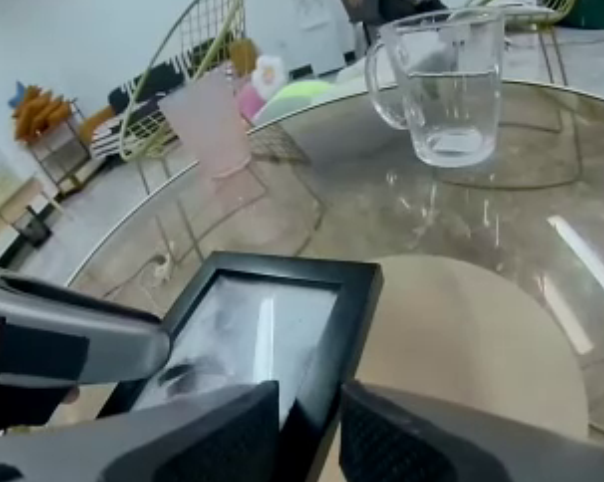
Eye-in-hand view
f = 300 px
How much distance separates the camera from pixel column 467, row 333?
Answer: Somewhere near 250 mm.
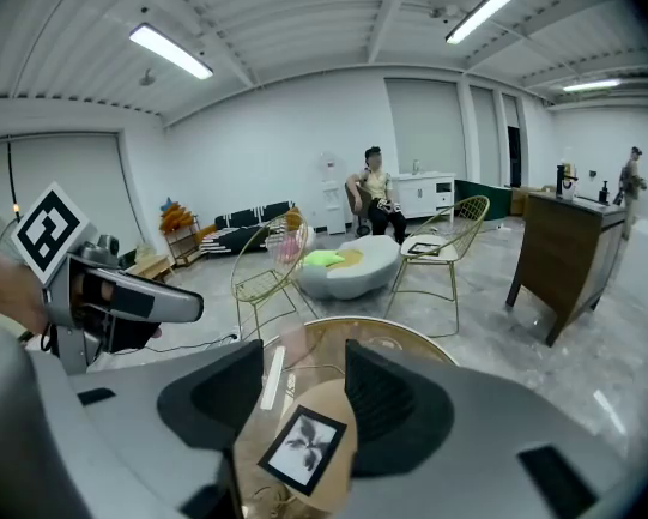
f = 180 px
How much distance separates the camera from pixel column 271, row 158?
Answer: Somewhere near 2617 mm.
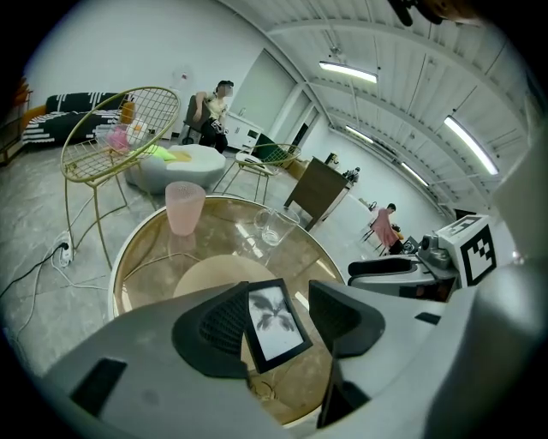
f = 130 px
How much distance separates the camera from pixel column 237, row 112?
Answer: Somewhere near 2375 mm.
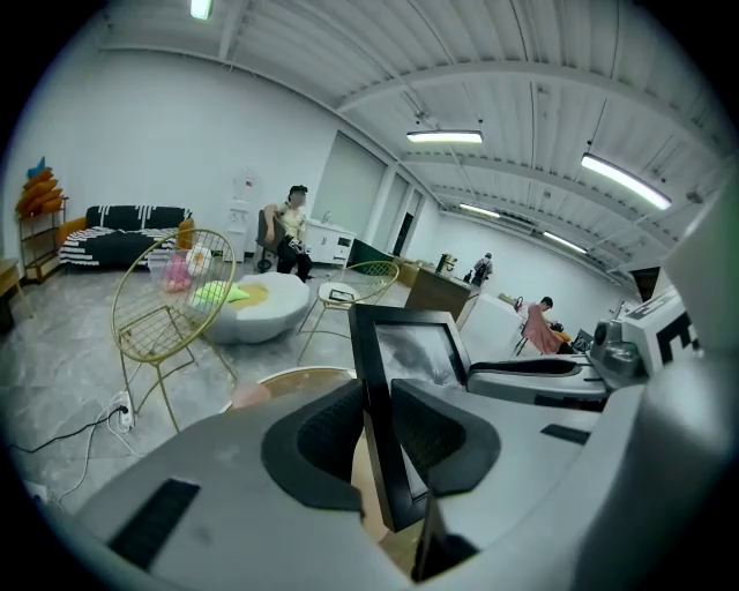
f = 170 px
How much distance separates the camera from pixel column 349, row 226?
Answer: Somewhere near 3597 mm.
